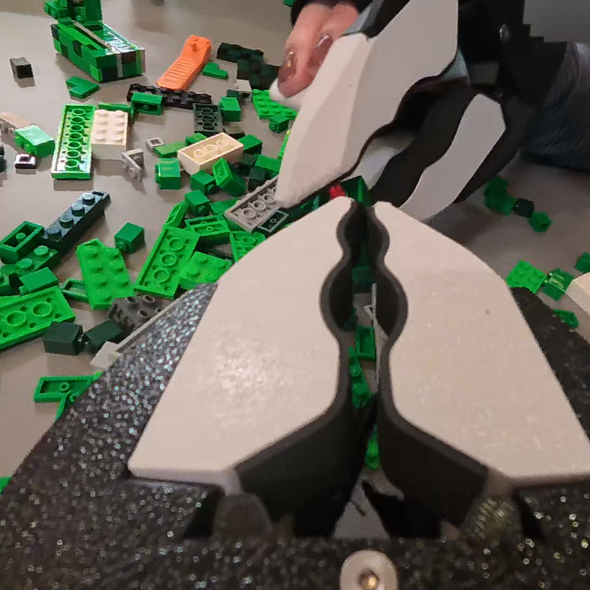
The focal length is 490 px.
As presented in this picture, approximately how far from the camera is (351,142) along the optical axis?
14.2 centimetres

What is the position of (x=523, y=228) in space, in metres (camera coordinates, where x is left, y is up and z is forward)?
(-0.139, 0.041, 0.278)

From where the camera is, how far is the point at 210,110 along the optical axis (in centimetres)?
29.5

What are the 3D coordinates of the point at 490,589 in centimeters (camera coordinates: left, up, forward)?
(-2.0, -2.9, 5.1)

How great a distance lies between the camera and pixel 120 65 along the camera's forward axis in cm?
30.9

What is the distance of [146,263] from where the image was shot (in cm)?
21.0

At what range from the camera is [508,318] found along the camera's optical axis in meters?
0.085

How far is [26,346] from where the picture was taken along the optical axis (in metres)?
0.188

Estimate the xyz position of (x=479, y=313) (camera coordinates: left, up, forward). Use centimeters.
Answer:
(-3.4, -0.3, 8.6)

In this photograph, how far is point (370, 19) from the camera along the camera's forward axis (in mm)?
136

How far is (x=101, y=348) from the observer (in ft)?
0.604

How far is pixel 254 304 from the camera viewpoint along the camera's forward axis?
0.094 m
